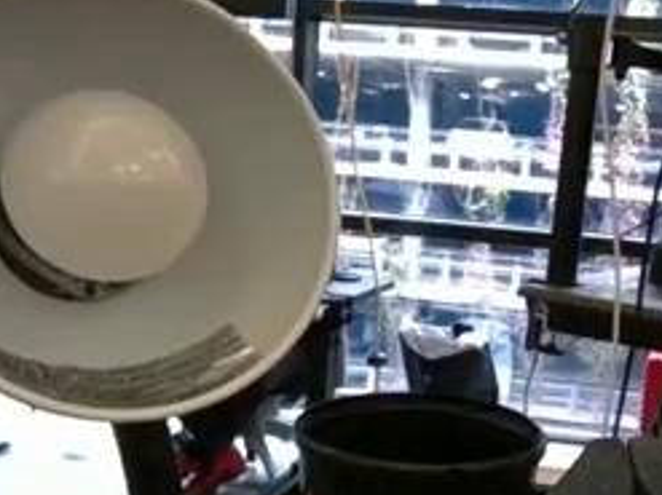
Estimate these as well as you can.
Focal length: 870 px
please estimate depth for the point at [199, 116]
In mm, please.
299 millimetres

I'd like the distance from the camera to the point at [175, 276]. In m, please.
0.32 metres

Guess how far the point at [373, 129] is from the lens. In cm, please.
346 centimetres

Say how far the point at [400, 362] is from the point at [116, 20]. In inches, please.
130 inches

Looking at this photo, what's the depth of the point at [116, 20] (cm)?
27 centimetres

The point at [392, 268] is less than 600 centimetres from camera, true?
Yes

